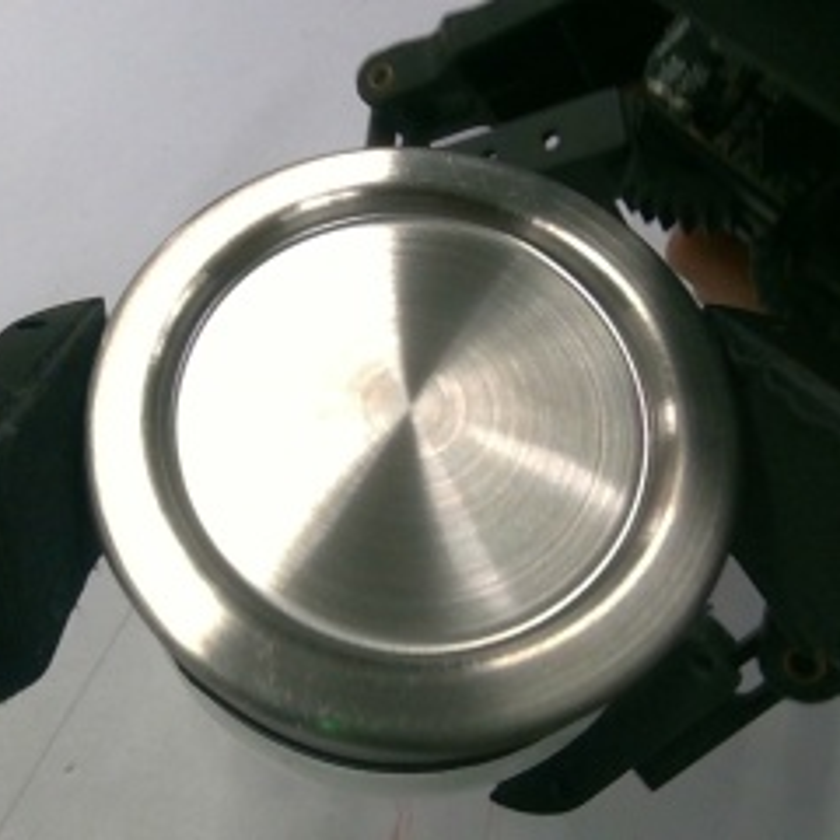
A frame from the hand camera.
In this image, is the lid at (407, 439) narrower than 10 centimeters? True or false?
true
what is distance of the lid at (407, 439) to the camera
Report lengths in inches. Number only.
3.3
